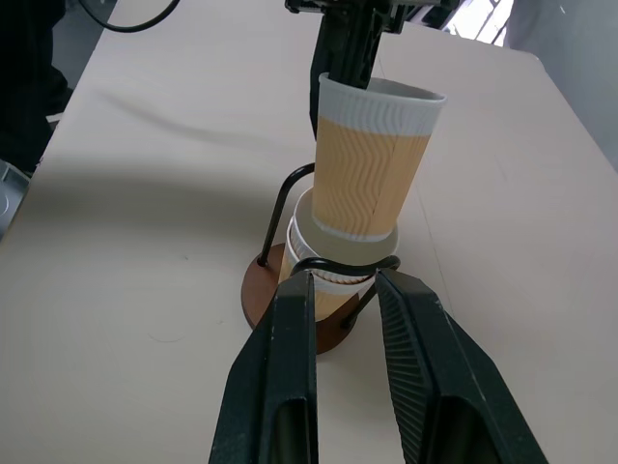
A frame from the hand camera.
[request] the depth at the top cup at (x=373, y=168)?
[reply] 19.4 cm.
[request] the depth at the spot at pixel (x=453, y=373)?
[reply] 6.3 cm.
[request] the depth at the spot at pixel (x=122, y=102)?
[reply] 40.2 cm.
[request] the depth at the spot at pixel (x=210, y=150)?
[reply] 39.3 cm.
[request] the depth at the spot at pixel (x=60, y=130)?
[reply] 36.5 cm.
